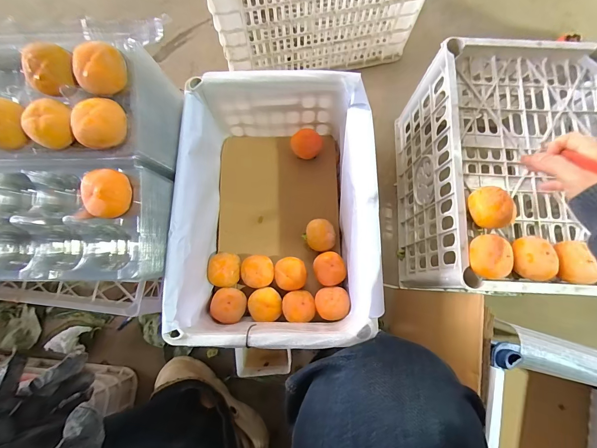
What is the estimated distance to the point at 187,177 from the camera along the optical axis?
0.447m

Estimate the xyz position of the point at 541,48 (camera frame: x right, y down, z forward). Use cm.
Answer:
(41.3, -29.9, 51.0)

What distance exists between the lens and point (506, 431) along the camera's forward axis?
1.700ft

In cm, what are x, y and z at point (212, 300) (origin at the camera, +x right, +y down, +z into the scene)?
(-15.3, 13.5, 51.5)

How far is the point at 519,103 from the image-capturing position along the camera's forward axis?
512mm

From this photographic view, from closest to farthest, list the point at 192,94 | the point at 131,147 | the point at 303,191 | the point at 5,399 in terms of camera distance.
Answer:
the point at 5,399 → the point at 131,147 → the point at 192,94 → the point at 303,191

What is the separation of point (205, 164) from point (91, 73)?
21.7 cm

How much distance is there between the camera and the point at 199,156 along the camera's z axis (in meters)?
0.491

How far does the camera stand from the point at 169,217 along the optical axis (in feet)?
1.388

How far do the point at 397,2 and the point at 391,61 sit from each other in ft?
0.543

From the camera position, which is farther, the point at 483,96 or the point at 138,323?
the point at 138,323

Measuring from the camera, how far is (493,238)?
0.402 m

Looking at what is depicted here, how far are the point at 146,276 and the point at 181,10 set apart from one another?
0.819m

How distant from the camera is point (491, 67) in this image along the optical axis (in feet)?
1.718

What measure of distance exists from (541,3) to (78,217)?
1296mm

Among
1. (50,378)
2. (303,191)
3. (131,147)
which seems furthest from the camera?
(303,191)

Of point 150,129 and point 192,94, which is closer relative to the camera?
point 150,129

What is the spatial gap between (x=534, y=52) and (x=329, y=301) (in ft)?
1.851

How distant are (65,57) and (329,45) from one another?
56.1 cm

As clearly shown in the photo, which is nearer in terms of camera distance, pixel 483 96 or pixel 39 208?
pixel 39 208

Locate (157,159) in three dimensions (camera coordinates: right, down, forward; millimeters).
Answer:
(-193, -88, 400)

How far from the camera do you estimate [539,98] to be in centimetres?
51.7

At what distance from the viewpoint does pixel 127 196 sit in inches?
13.77
